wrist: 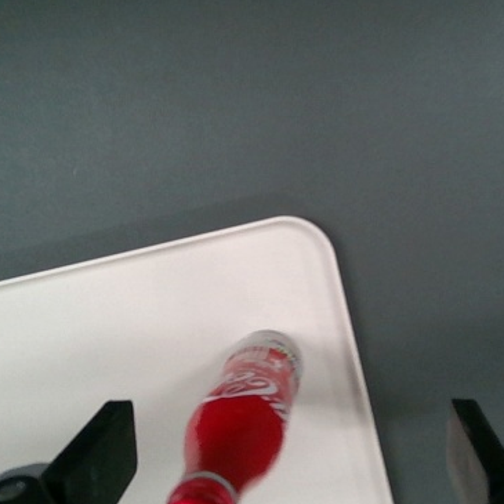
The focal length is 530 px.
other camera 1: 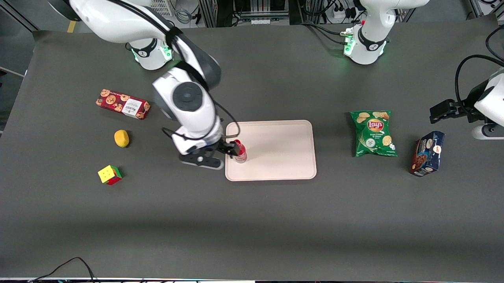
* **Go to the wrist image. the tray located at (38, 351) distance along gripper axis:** 22.4 centimetres
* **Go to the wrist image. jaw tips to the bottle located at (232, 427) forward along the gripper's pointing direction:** 7.4 centimetres
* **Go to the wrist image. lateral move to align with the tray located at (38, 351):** 19.8 centimetres to the left
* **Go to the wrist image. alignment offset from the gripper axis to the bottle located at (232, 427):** 2.9 centimetres to the left / 4.5 centimetres down
